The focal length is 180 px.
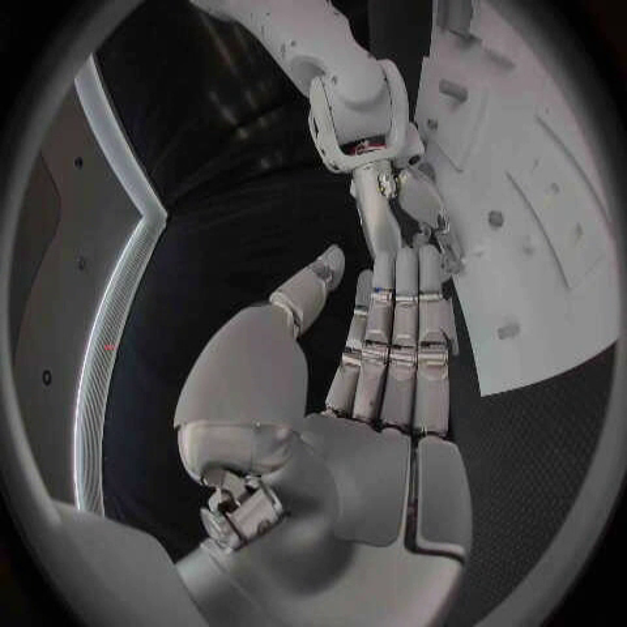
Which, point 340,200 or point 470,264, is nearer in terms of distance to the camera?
point 470,264

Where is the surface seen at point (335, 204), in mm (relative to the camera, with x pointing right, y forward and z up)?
(115, 1019, 550)

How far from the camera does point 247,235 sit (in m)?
0.990

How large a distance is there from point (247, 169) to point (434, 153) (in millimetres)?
1349

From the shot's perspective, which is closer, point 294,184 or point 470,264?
point 470,264

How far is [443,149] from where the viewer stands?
0.182 metres

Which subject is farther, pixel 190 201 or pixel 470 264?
pixel 190 201

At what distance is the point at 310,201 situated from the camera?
104.7cm

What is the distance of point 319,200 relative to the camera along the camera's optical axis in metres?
1.045

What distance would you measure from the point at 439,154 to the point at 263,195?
1.194m

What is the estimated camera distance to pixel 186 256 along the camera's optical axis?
1.000 m

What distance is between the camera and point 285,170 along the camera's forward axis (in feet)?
3.902

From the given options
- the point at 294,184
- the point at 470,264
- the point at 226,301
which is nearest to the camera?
the point at 470,264

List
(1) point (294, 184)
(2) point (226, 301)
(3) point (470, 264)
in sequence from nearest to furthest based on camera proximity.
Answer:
(3) point (470, 264)
(2) point (226, 301)
(1) point (294, 184)

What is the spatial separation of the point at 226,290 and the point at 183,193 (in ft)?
3.465

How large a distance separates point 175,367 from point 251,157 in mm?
1218

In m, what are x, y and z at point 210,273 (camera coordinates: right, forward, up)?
(-0.609, 0.911, 0.192)

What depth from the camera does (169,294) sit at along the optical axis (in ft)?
2.925

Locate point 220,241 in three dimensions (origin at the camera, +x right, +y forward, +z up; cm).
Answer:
(-61.8, 100.5, 38.0)

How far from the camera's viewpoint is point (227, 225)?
1.054 meters

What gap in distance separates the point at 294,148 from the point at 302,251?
2.364 ft

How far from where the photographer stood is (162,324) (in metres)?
0.810

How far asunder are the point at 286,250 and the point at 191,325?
60.3 centimetres
